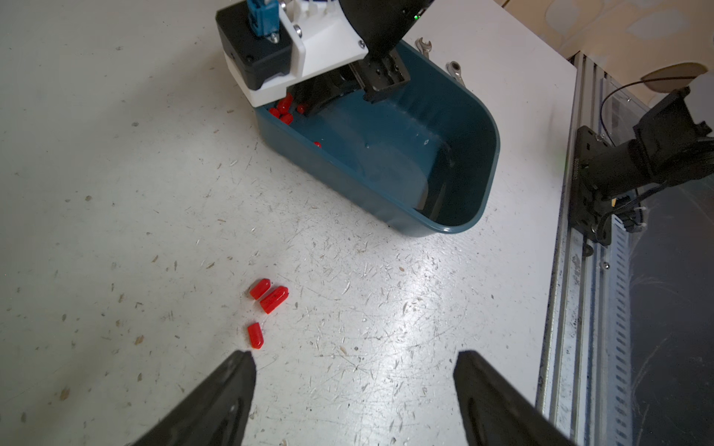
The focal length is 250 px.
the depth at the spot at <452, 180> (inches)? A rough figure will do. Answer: 12 in
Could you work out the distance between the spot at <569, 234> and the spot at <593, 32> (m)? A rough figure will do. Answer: 0.44 m
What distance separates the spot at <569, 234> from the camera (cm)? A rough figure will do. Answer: 35 cm
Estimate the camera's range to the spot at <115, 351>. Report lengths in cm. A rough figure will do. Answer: 18 cm
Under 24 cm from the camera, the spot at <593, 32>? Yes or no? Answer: no
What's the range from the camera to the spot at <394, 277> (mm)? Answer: 256 mm
